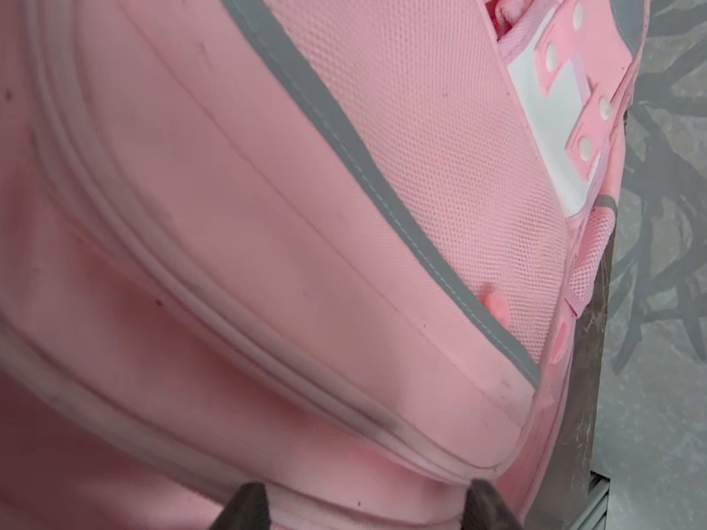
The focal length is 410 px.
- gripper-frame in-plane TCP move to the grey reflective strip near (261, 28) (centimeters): left 2.2; up 9.1
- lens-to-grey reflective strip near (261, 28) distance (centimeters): 8.4
